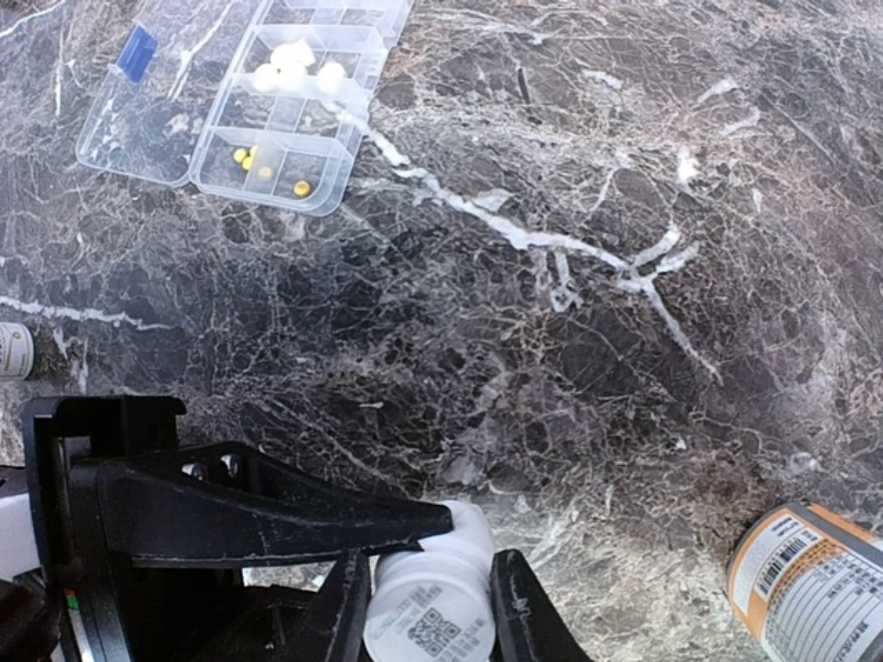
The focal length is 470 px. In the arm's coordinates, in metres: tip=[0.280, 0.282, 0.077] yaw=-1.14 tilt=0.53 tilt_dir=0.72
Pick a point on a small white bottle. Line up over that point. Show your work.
Small white bottle: pixel (431, 603)
Going straight down, the gripper lands at: (430, 572)
Error right in the image ≈ 0.002 m
Error up in the image ≈ 0.000 m
Image right, in the arm's axes = (cos(yaw), sin(yaw)) = (cos(-1.14), sin(-1.14)) = (0.418, -0.909)
Image up, in the arm's axes = (-sin(yaw), cos(yaw)) = (0.909, 0.418)
Move = error right * image right + error up * image up = 0.002 * (0.418, -0.909) + 0.000 * (0.909, 0.418) = (0.001, -0.002) m
New position = tip + move = (0.280, 0.282) + (0.001, -0.002) = (0.281, 0.280) m
Length of the move = sqrt(0.001^2 + (-0.002)^2) = 0.002 m
Lined up to begin with (within 0.02 m)? 0.002 < 0.02, so yes
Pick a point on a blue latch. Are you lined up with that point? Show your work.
Blue latch: pixel (135, 55)
Going straight down, the gripper lands at: (430, 572)
Error right in the image ≈ -0.154 m
Error up in the image ≈ 0.195 m
Image right, in the arm's axes = (cos(yaw), sin(yaw)) = (cos(-1.14), sin(-1.14)) = (0.418, -0.909)
Image up, in the arm's axes = (-sin(yaw), cos(yaw)) = (0.909, 0.418)
Move = error right * image right + error up * image up = -0.154 * (0.418, -0.909) + 0.195 * (0.909, 0.418) = (0.113, 0.221) m
New position = tip + move = (0.280, 0.282) + (0.113, 0.221) = (0.393, 0.503) m
Length of the move = sqrt(0.113^2 + 0.221^2) = 0.248 m
Lined up (within 0.02 m)? 0.248 >= 0.02, so no
